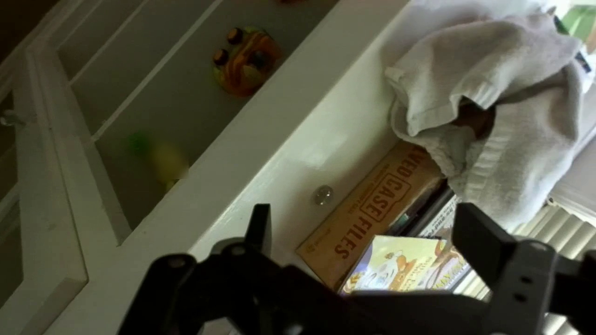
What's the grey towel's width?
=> about 16.2 cm
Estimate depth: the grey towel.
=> about 25.0 cm
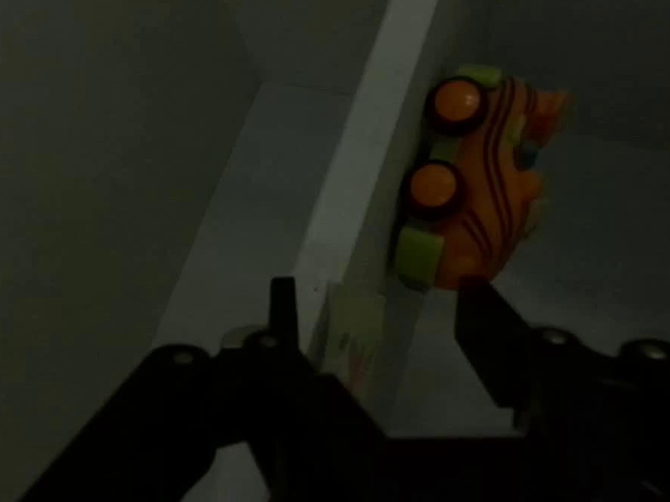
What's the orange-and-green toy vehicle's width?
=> about 6.6 cm
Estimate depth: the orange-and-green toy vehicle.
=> about 26.3 cm
